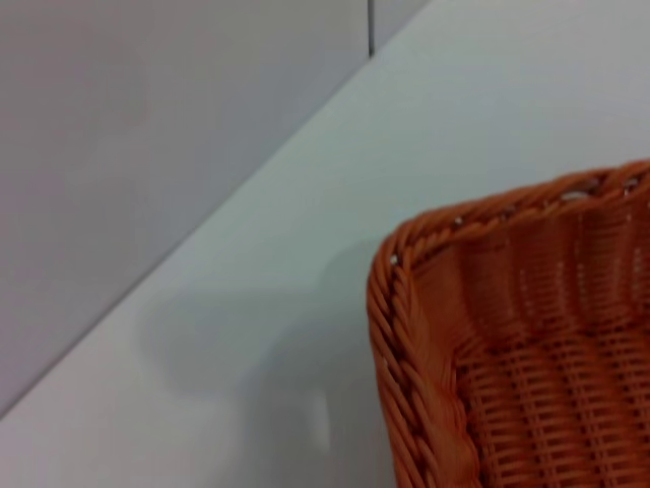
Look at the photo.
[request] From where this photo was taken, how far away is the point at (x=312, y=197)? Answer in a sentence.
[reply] The point at (x=312, y=197) sits about 0.369 m away.
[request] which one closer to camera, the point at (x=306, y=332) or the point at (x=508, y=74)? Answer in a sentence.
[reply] The point at (x=306, y=332) is closer.
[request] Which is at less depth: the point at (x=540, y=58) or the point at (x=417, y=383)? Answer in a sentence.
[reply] I'd say the point at (x=417, y=383).
